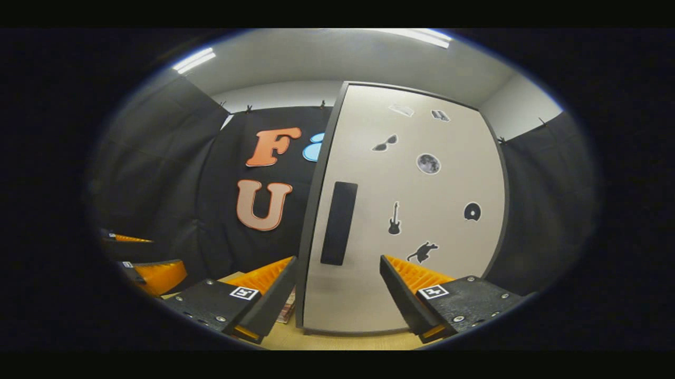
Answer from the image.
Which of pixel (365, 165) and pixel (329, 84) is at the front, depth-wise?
Pixel (365, 165) sits closer.
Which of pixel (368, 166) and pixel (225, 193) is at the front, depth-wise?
Pixel (368, 166) sits closer.
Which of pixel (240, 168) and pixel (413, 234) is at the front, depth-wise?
Pixel (413, 234) sits closer.
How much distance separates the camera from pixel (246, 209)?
Pixel (246, 209) sits about 32.6 inches away.
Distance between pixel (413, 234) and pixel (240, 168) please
About 38.4 inches apart.
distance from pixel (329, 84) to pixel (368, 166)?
Roughly 73.4 inches in a straight line.
